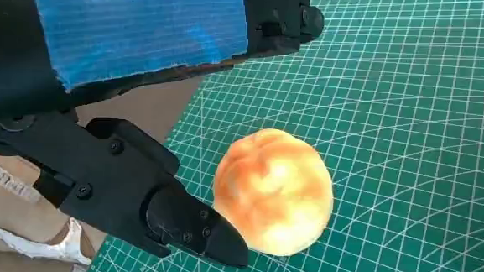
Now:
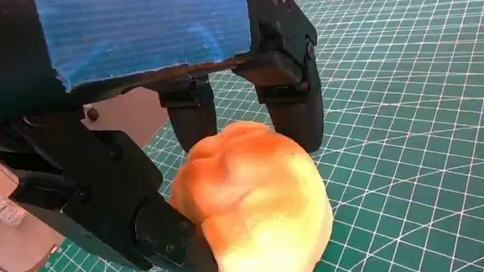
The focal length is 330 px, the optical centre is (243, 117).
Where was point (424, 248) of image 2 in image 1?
[389, 214]
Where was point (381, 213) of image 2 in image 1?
[361, 190]
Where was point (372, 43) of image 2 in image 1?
[350, 41]
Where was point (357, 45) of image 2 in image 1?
[338, 43]
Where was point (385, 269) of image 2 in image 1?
[364, 229]
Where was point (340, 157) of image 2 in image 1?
[329, 147]
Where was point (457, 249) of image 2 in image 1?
[410, 213]
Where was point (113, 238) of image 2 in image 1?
on the gripper
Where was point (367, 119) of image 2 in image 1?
[349, 114]
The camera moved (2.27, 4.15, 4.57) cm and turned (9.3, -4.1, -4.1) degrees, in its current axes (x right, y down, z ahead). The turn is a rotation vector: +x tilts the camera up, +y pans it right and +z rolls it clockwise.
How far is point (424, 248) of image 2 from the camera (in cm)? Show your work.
Same point in image 1: (389, 214)
Lens distortion: small
Without the rotation = (389, 214) rotated by (-9.3, 4.1, 4.1) degrees = (419, 293)
Disparity in y = 293 − 248 = 45 px
Pixels from centre = 293 − 117 = 176 px
Depth = (focal length × move down − pixels from centre × move ahead) ÷ disparity = (330 × 4.15 − 176 × 4.57) ÷ 45 = (1369.5 − 804.32) ÷ 45 = 565.18 ÷ 45 = 12.6 cm
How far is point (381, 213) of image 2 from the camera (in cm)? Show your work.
Same point in image 1: (361, 190)
Lens distortion: small
Without the rotation = (361, 190) rotated by (-9.3, 4.1, 4.1) degrees = (388, 262)
Disparity in y = 262 − 213 = 49 px
Pixels from centre = 262 − 117 = 145 px
Depth = (focal length × move down − pixels from centre × move ahead) ÷ disparity = (330 × 4.15 − 145 × 4.57) ÷ 49 = (1369.5 − 662.65) ÷ 49 = 706.85 ÷ 49 = 14.4 cm
